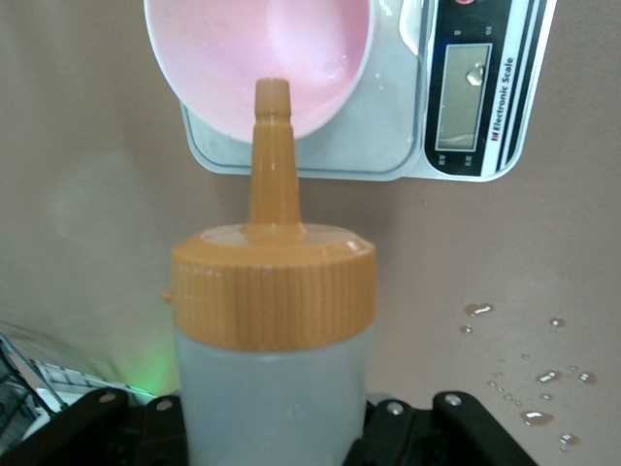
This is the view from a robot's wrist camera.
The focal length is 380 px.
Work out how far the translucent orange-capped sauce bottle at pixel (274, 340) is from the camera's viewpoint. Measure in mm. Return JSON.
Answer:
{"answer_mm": 76}
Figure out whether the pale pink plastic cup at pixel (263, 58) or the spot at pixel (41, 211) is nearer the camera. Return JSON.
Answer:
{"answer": "pale pink plastic cup at pixel (263, 58)"}
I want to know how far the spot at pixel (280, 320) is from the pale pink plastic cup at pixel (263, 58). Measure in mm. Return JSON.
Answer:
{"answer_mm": 146}
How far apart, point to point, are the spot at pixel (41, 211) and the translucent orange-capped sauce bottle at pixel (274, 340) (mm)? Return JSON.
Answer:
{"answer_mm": 408}
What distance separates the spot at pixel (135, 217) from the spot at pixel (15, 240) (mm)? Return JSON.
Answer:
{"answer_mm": 186}
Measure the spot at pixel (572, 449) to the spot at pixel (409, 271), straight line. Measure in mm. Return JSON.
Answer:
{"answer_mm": 220}
